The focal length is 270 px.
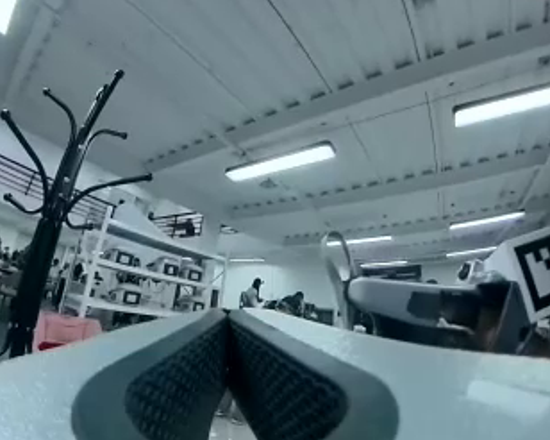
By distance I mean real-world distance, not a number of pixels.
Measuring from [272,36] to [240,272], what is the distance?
12.966ft

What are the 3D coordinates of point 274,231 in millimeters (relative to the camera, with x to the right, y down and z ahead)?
(-13, 210, 4886)

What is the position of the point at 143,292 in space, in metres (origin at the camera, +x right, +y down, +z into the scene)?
(-1.506, 0.894, 2.921)

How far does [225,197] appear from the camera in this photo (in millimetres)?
4099

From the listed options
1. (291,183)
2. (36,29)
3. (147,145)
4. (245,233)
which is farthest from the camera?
(245,233)

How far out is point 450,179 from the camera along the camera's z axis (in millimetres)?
3245

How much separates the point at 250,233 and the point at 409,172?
2721 millimetres

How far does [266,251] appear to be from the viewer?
16.111ft

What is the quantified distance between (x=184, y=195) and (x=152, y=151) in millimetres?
981

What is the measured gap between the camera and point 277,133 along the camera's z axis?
2430mm

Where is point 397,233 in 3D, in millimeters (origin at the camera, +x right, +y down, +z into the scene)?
(2146, 265, 4706)

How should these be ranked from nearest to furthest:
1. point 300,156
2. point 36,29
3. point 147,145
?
point 36,29, point 300,156, point 147,145

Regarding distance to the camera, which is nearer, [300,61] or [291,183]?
[300,61]

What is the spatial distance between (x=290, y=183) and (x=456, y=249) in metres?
3.350

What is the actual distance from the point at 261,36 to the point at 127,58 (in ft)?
3.566

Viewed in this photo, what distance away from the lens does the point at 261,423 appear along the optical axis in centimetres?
9.4

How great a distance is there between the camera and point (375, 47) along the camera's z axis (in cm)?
166.0

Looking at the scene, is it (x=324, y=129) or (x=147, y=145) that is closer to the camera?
(x=324, y=129)

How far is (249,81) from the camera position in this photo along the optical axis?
1.990 meters

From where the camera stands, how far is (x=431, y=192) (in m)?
3.479

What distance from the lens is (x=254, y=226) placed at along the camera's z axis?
4663mm

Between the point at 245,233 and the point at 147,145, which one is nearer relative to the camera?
the point at 147,145

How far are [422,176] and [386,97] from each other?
1.828m
